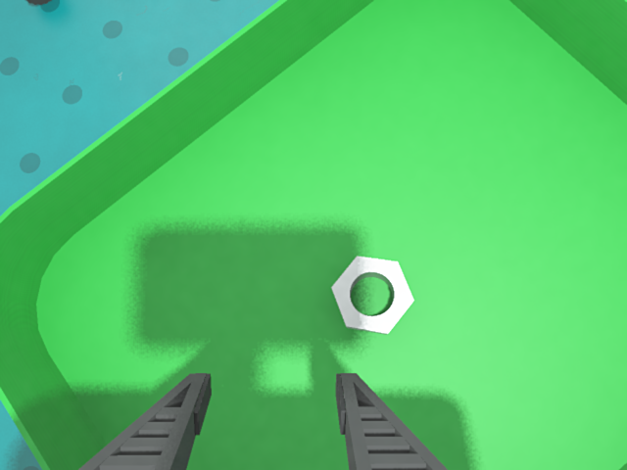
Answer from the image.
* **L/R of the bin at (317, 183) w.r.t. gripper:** right
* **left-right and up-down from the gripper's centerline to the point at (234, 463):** left 2.3 cm, then down 8.9 cm
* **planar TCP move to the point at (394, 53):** right 5.8 cm, then up 9.6 cm
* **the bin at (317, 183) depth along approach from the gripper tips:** 14.0 cm
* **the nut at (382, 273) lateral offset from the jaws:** right 4.4 cm
